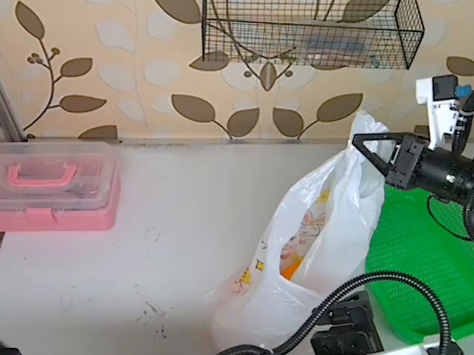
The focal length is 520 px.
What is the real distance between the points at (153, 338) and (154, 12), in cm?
61.5
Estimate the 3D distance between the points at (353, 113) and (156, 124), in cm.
46.2
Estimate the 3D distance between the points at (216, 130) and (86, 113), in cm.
30.5
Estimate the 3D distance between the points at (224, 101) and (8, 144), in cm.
52.7
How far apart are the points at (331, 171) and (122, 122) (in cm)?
65.7
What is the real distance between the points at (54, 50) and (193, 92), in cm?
30.2
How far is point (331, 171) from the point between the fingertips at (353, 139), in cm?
5.2
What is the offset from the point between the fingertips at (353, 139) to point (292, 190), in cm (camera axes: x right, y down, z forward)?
-8.1, 6.9, 2.1
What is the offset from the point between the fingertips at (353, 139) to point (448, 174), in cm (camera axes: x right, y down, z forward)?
9.5, 5.1, -8.8
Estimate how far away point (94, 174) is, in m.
1.013
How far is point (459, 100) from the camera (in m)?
0.638
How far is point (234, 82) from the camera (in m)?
1.143
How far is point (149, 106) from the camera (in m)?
1.193
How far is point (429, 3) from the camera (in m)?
1.001
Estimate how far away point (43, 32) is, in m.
1.056
